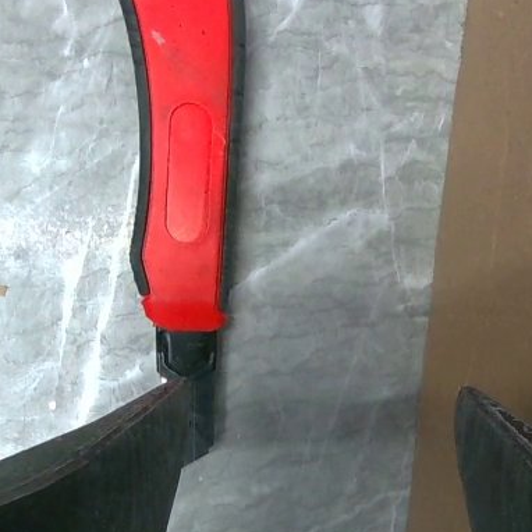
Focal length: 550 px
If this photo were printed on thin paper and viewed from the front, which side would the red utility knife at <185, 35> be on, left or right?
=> Left.
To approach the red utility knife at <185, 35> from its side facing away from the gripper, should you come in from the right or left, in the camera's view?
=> Left.
